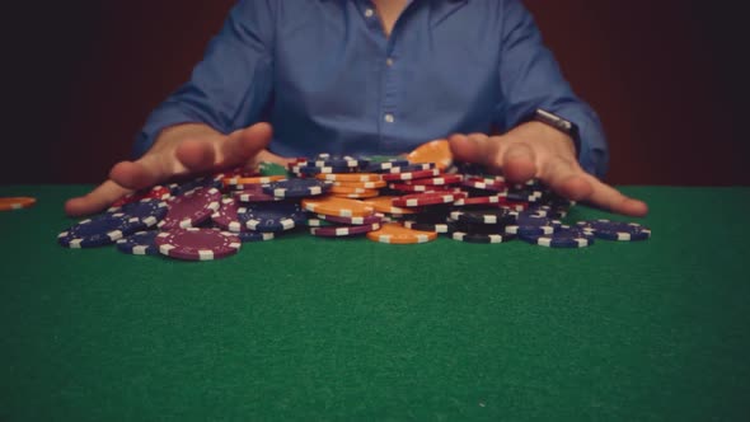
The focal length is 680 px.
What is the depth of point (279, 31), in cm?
46.3
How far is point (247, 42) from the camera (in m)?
0.47
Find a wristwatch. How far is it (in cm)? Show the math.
Location: (559, 125)
Endpoints: (537, 109), (580, 140)
Apparent span = sqrt((580 - 537)^2 + (140 - 109)^2) = 53 px
True span ≈ 3.3 cm
Distance from the camera = focal length * true span / apparent span = 680 * 3.3 / 53 = 42.3 cm
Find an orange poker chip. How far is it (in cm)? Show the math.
Location: (338, 206)
Endpoints: (303, 202), (374, 211)
Apparent span = sqrt((374 - 303)^2 + (211 - 202)^2) = 72 px
True span ≈ 3.5 cm
Distance from the camera = focal length * true span / apparent span = 680 * 3.5 / 72 = 33.1 cm
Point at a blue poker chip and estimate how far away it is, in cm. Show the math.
Location: (99, 230)
Endpoints: (57, 240), (140, 221)
Apparent span = sqrt((140 - 57)^2 + (240 - 221)^2) = 85 px
True span ≈ 3.9 cm
Distance from the camera = focal length * true span / apparent span = 680 * 3.9 / 85 = 31.2 cm
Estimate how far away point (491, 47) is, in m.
0.48
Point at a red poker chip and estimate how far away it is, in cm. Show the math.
Location: (197, 244)
Endpoints: (154, 242), (240, 244)
Apparent span = sqrt((240 - 154)^2 + (244 - 242)^2) = 86 px
True span ≈ 3.8 cm
Distance from the camera = focal length * true span / apparent span = 680 * 3.8 / 86 = 30.0 cm
